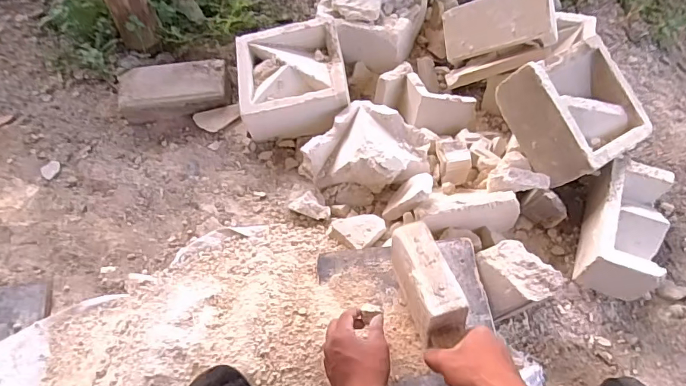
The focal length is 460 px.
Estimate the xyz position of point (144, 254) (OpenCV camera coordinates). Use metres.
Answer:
(-0.347, 0.109, 0.810)

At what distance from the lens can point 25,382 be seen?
67.5 cm

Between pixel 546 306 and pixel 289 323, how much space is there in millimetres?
417

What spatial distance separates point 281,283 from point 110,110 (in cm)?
61.4

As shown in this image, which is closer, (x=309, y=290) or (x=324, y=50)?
(x=309, y=290)

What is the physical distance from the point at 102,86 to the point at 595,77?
1.001 m

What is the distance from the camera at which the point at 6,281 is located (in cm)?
78.3

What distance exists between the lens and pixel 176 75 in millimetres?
972

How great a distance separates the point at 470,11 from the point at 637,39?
1.418 feet

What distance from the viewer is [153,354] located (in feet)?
1.983

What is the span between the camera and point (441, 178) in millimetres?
835

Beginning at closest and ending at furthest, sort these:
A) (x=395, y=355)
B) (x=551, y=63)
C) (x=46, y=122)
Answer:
1. (x=395, y=355)
2. (x=551, y=63)
3. (x=46, y=122)

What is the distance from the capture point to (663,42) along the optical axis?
1.067 metres

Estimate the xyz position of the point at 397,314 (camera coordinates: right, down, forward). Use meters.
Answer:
(0.079, 0.177, 0.651)

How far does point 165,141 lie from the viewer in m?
0.952

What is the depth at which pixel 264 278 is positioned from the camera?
67.9 cm

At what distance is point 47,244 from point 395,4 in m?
0.832

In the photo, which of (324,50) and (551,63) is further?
(324,50)

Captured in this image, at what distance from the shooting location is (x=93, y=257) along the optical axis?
2.658ft

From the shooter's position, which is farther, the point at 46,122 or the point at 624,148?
the point at 46,122

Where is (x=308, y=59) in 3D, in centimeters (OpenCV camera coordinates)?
(-6.5, -25.6, 91.5)

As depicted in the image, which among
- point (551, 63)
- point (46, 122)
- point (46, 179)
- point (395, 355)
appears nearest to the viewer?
point (395, 355)

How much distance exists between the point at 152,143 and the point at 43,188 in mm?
220
